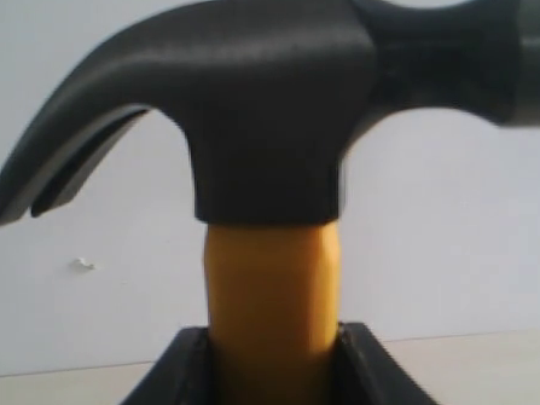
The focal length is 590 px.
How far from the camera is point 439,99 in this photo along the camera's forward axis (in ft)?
0.29

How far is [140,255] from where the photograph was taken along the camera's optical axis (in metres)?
0.54

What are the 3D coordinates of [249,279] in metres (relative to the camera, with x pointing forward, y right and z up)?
(0.096, -0.003, -0.013)

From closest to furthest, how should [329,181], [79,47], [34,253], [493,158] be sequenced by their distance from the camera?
[329,181], [79,47], [34,253], [493,158]

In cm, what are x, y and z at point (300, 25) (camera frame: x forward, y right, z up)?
(8.7, 0.4, 2.6)

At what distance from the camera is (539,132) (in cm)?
57.1

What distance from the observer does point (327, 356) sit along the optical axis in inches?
3.99

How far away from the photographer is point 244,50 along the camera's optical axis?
3.46 inches

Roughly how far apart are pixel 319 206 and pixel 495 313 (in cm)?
64.9

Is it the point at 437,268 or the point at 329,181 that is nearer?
the point at 329,181

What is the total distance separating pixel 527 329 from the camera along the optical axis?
0.70m

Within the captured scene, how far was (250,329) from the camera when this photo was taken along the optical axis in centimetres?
9.7

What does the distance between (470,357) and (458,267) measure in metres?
0.10

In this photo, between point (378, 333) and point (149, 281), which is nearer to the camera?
point (149, 281)

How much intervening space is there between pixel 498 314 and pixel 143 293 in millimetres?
400

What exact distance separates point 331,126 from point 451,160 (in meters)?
0.50

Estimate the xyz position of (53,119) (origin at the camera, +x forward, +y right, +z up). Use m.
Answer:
(0.100, -0.036, 0.014)

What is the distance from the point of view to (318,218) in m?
0.09

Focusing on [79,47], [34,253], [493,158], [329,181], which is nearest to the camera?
[329,181]

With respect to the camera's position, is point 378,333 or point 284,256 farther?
point 378,333

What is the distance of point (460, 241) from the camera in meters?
0.62

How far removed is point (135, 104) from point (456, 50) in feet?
0.16

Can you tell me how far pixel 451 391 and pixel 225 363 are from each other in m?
0.57
